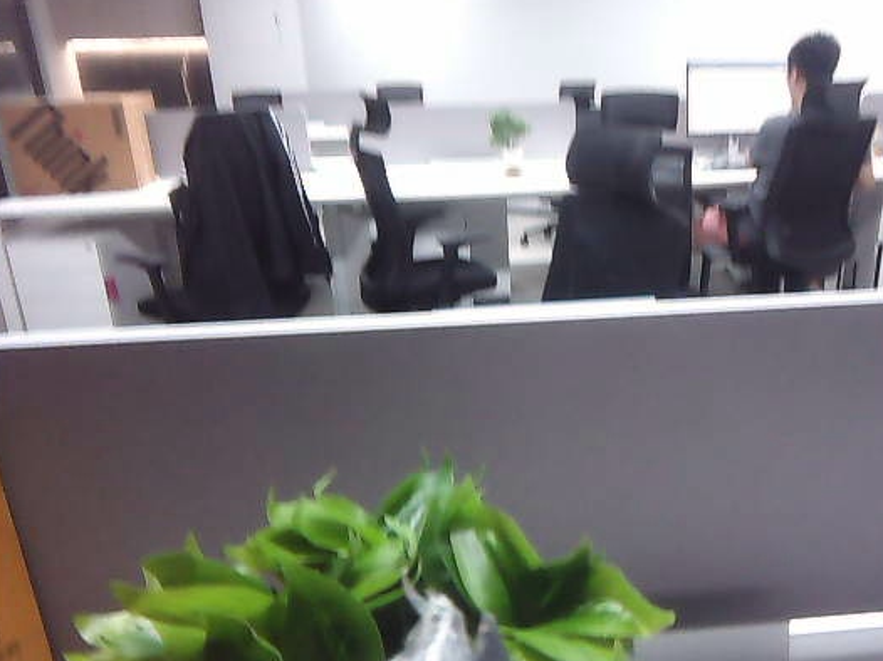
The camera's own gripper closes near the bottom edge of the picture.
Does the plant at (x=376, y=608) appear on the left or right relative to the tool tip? left
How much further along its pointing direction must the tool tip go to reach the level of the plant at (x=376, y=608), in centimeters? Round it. 18 centimeters
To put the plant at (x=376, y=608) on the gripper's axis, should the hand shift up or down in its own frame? down
